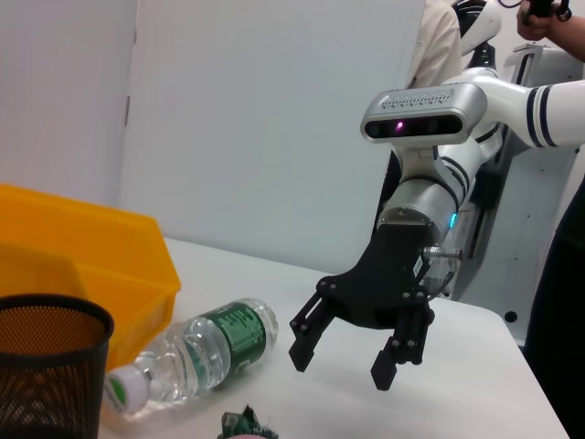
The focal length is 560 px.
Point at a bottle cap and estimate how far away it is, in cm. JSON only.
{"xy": [126, 383], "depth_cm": 39.3}
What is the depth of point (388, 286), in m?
0.411
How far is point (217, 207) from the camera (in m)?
0.856
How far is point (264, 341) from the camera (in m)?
0.505
